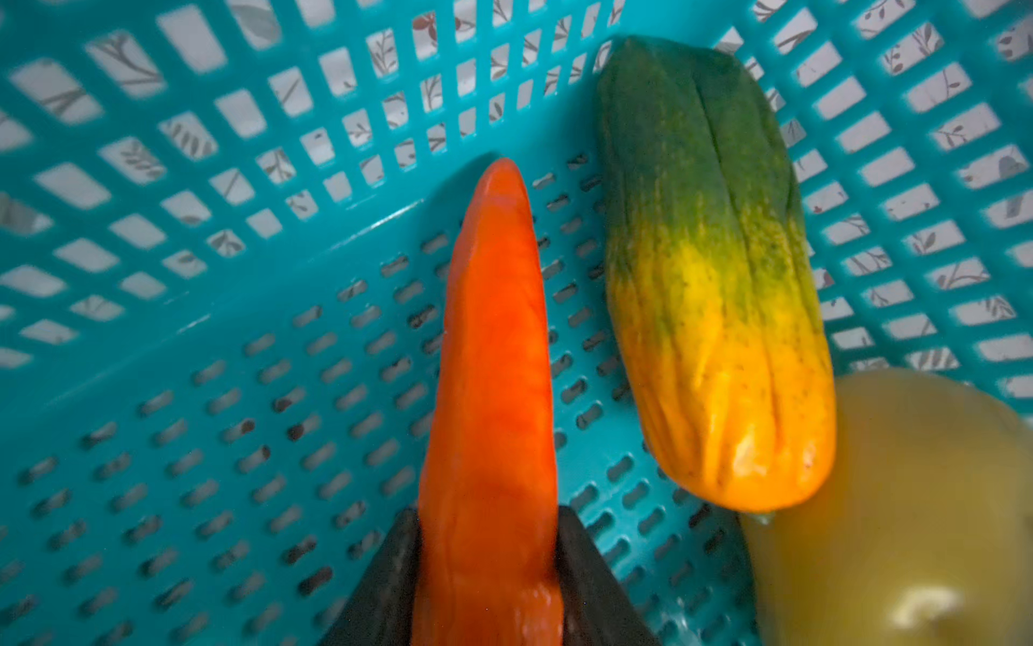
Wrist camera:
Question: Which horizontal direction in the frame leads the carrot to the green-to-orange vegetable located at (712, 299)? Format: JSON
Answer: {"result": "right"}

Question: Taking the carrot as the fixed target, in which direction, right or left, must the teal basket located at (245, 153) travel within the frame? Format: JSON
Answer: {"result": "right"}

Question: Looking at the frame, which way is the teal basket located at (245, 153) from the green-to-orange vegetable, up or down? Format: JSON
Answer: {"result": "up"}

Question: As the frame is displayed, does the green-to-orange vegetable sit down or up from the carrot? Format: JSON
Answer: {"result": "up"}

